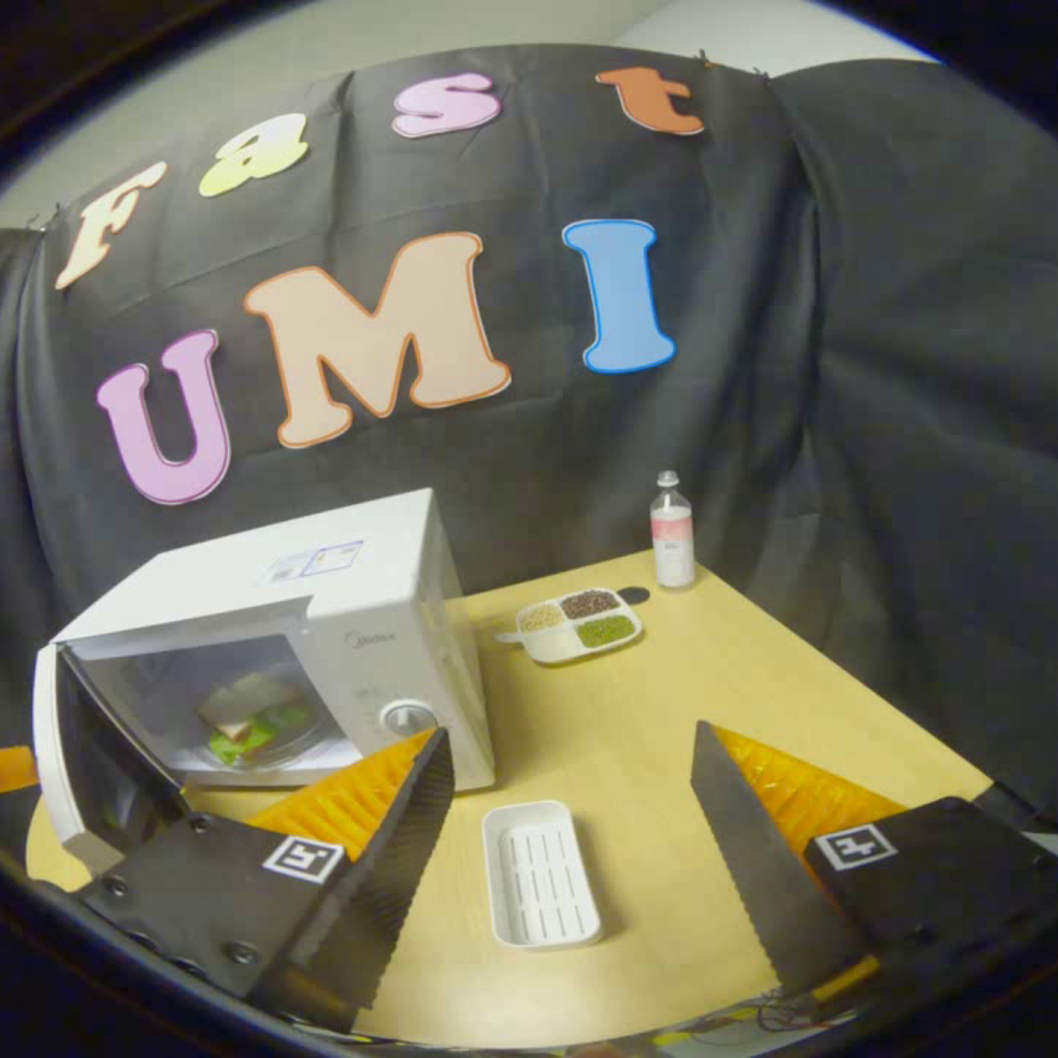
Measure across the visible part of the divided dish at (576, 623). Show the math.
Physical size ≈ 16.4 cm
Opposite edges: (517, 642), (633, 610)
Size in the image = √((633 − 517)² + (642 − 610)²) = 120 px
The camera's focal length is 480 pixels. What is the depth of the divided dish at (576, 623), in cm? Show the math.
Distance = focal length × physical size ÷ size in the image = 480 × 16.4 ÷ 120 = 65.6 cm
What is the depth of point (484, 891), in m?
0.275
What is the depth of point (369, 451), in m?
0.648
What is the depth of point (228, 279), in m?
0.477
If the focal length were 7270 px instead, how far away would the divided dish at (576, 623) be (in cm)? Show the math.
Distance = focal length × physical size ÷ size in the image = 7270 × 16.4 ÷ 120 = 993.6 cm
